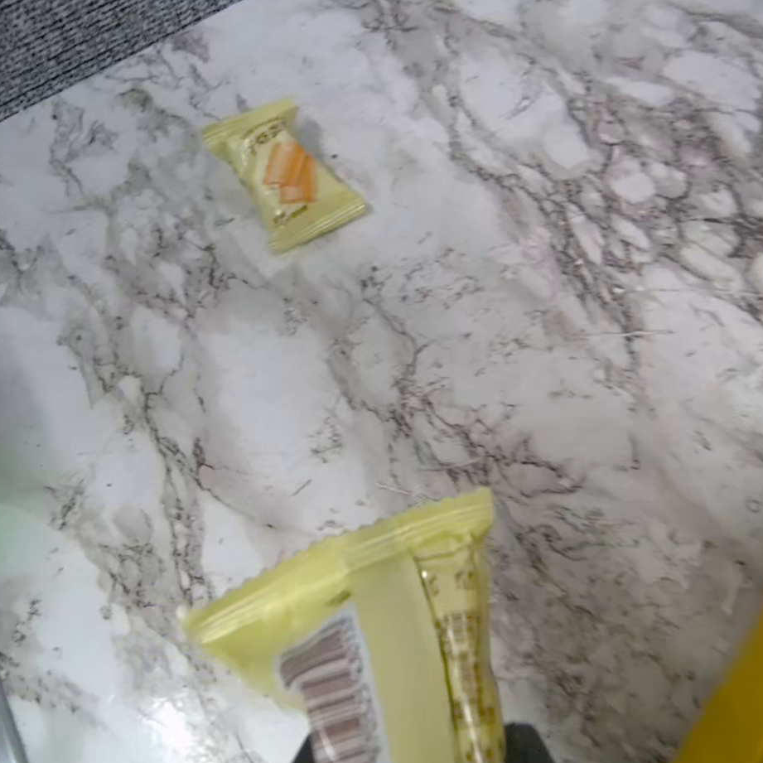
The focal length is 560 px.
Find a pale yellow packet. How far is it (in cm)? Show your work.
Pixel: (305, 202)
Opposite edges: (247, 112), (322, 233)
Apparent span = sqrt((322 - 247)^2 + (233 - 112)^2) = 142 px
Actual span ≈ 7.8 cm
Distance from the camera = focal length * actual span / apparent span = 560 * 7.8 / 142 = 30.8 cm
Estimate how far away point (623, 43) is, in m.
0.36
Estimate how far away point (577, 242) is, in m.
0.30
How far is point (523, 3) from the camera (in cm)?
38.6
